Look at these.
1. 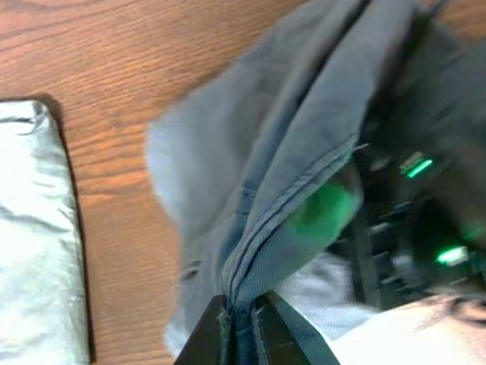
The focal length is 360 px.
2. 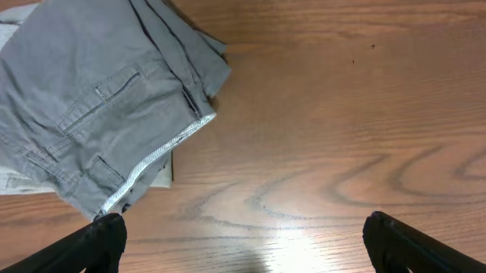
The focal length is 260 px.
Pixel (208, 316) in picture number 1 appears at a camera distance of 3.1 in.
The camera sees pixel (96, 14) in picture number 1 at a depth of 15.0 in.
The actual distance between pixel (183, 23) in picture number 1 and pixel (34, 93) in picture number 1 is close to 7.2 in.
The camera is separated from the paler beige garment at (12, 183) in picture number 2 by 13.9 in.
